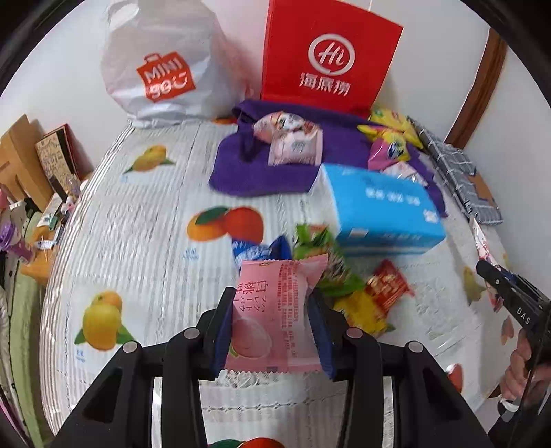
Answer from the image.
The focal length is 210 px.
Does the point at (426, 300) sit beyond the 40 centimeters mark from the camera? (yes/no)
no
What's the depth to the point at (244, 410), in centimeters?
Estimated at 13.0 centimeters.
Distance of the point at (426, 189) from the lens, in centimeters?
Roughly 28.2 centimeters from the viewpoint.
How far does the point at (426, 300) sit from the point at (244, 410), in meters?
It's about 0.234 meters.
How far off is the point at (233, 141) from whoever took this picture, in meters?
I'd say 0.244 meters.
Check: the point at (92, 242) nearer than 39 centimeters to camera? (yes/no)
yes
